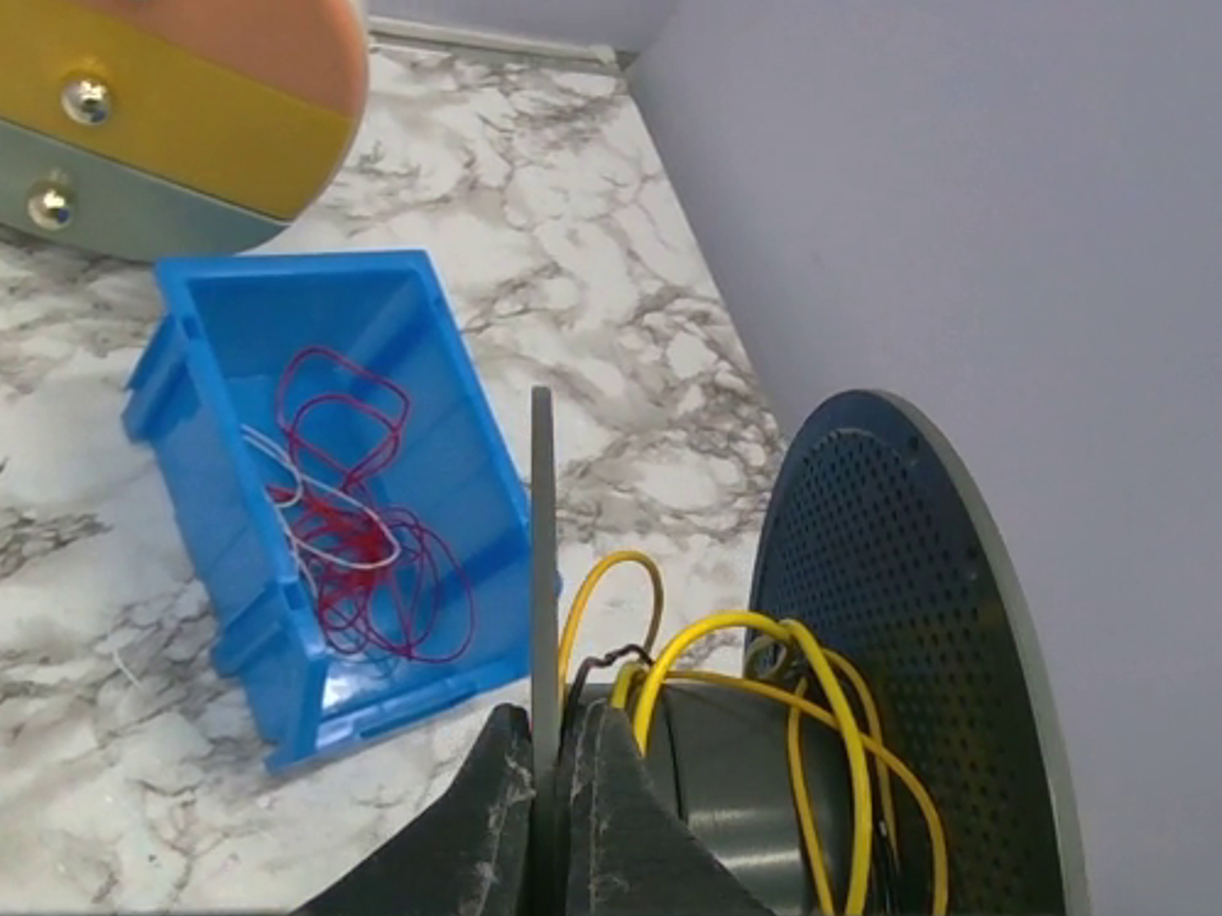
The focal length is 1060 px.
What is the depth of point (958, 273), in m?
0.813
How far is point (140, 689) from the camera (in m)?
0.531
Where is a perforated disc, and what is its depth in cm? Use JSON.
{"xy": [885, 569], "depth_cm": 18.4}
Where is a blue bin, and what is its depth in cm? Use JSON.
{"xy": [258, 309], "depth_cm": 55.2}
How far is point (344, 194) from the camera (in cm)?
71.2
